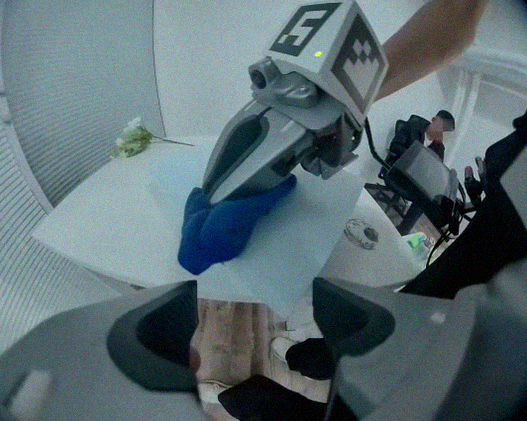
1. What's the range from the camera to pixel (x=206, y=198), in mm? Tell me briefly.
Close to 133 mm.
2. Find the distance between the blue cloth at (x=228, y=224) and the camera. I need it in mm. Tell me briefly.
120 mm or so.
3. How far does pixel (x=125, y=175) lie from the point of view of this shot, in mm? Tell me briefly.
It's about 303 mm away.
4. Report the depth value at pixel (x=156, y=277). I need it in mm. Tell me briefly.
Estimated at 139 mm.
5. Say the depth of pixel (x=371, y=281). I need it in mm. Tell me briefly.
I'd estimate 165 mm.
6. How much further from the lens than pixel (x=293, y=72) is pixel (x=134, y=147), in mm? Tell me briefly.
The gap is 279 mm.
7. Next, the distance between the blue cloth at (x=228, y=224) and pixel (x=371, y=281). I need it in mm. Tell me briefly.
Around 195 mm, point to point.
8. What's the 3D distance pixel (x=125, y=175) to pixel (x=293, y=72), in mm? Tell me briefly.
Just about 449 mm.
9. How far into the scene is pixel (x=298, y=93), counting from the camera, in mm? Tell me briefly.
Depth: 102 mm.
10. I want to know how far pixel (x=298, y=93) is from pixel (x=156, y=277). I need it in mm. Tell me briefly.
I'd say 235 mm.
